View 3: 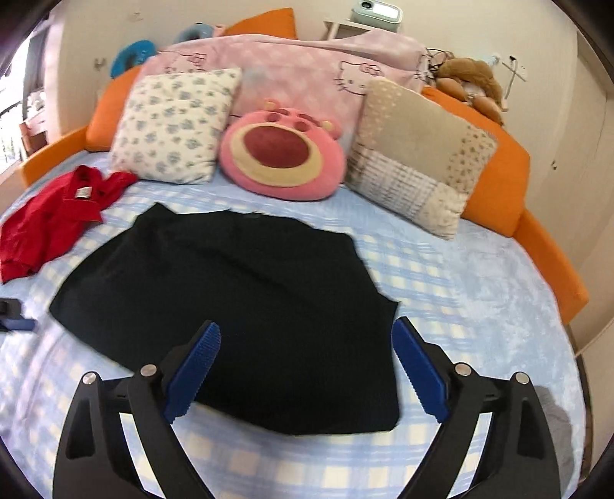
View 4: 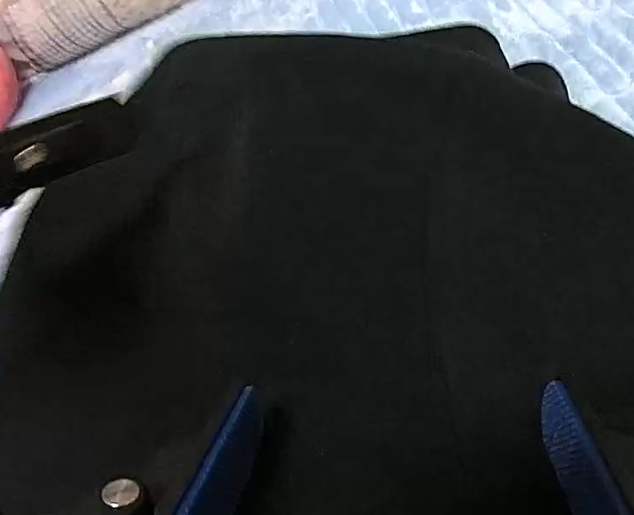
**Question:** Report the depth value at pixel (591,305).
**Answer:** 117 mm

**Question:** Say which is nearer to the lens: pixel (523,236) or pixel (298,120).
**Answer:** pixel (523,236)

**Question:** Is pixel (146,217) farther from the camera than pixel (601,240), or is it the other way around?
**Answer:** pixel (146,217)

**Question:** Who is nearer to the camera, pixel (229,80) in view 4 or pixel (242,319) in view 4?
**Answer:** pixel (242,319) in view 4

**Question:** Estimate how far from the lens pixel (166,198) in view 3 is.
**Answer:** 490 mm

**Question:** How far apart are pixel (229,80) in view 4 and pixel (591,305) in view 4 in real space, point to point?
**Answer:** 146 mm

